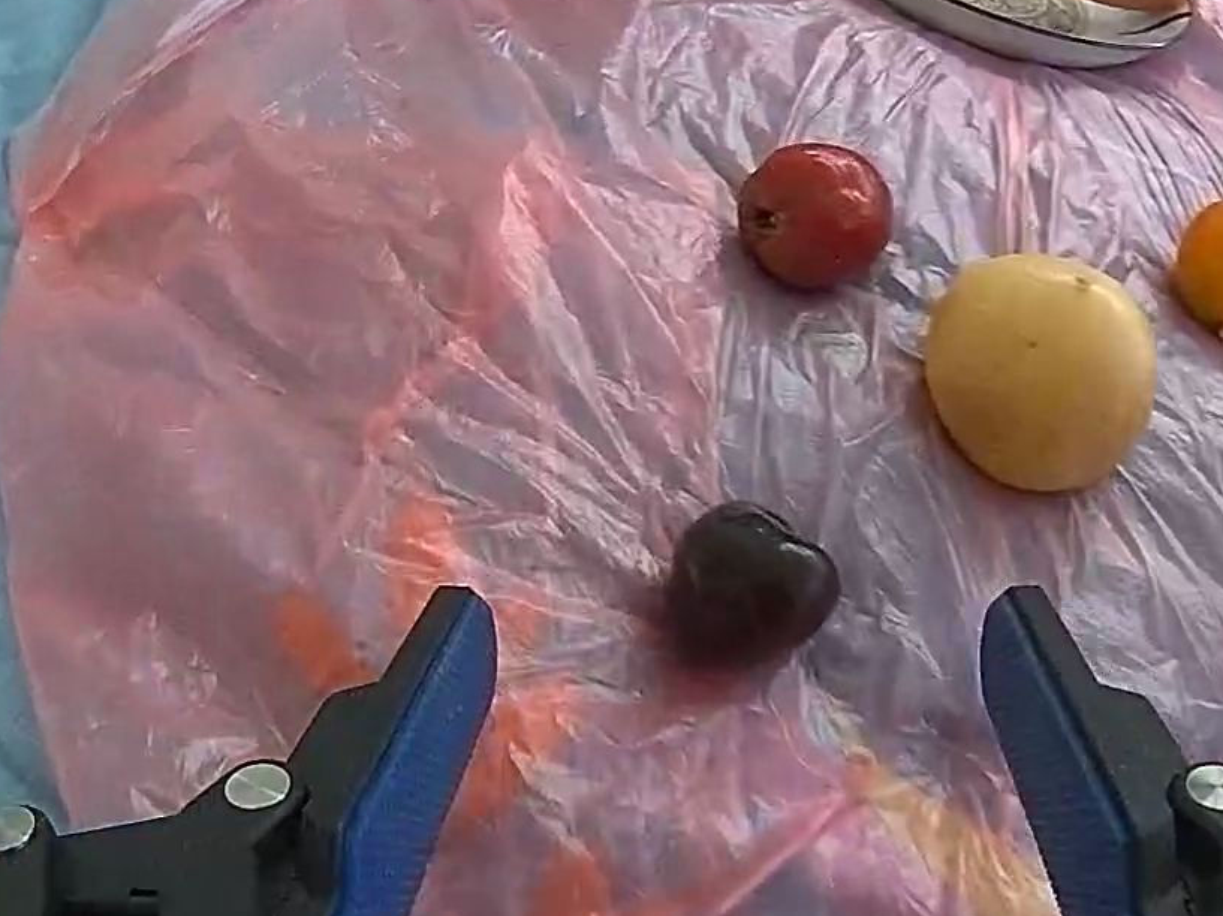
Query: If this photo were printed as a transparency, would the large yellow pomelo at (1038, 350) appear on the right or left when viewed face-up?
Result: right
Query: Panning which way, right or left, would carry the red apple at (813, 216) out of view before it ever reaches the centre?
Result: left
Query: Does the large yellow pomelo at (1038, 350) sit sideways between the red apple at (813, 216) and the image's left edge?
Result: no
